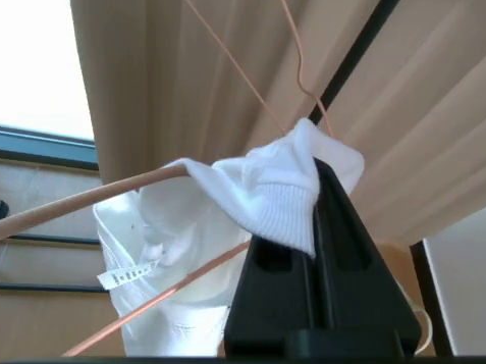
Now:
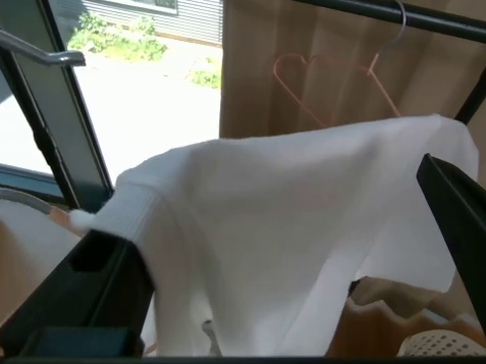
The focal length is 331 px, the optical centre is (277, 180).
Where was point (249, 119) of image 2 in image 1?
[120, 24]
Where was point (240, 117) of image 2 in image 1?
[108, 20]
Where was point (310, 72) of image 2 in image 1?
out of view
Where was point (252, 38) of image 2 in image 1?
out of view
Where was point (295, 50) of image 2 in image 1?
out of view
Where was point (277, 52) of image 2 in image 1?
out of view
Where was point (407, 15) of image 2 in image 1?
out of view
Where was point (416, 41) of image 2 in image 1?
out of view
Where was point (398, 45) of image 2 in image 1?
out of view
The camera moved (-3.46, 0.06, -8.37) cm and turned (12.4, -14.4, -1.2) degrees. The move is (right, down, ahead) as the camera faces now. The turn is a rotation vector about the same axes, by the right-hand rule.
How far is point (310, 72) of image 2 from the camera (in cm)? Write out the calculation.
In image 1: out of view, so can't triangulate
Depth ~ 51.5 cm
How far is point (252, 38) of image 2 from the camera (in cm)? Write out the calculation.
In image 1: out of view, so can't triangulate
Depth ~ 48.7 cm
